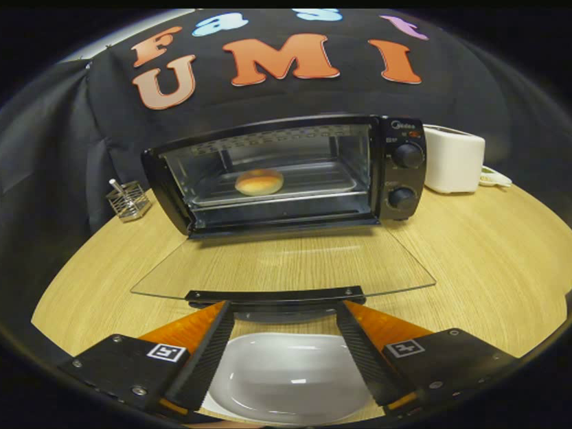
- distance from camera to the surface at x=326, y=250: 31.8 cm
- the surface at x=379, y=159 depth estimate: 26.7 cm
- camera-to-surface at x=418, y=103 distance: 61.9 cm
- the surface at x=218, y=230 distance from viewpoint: 35.0 cm
